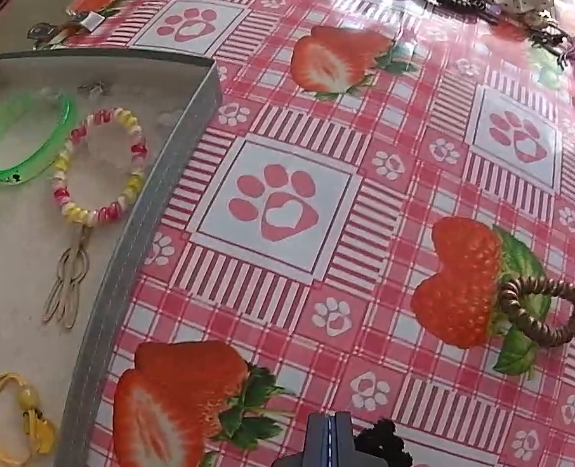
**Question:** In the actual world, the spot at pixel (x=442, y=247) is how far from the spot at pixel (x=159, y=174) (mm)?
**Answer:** 152

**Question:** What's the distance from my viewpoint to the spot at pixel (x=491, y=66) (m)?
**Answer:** 0.257

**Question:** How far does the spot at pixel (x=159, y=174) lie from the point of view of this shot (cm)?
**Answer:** 19.0

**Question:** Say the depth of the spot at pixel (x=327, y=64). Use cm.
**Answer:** 24.6

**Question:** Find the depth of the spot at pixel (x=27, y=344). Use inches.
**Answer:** 6.8

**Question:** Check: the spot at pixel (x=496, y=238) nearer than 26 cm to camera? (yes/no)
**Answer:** Yes

